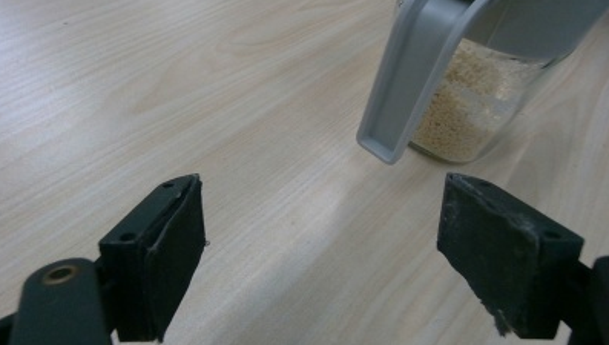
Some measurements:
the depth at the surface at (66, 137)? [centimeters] About 17.2 centimeters.
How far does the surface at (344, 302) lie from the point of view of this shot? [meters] The depth is 0.134 meters.
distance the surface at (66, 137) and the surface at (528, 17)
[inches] ~8.4 inches
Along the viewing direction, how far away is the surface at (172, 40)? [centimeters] Roughly 23.0 centimeters from the viewpoint.
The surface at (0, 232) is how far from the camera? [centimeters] Estimated at 13.9 centimeters.
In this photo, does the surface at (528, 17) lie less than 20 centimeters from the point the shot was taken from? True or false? True
